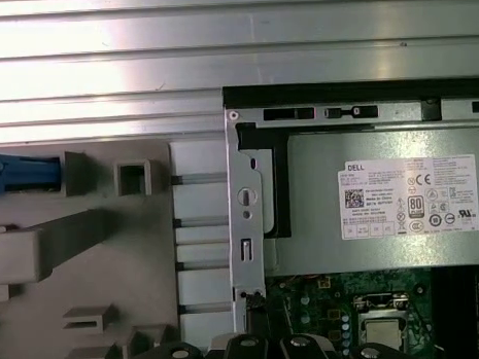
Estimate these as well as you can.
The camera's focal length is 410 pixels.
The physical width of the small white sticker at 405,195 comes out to 4 cm.
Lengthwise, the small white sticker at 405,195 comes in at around 8 cm.
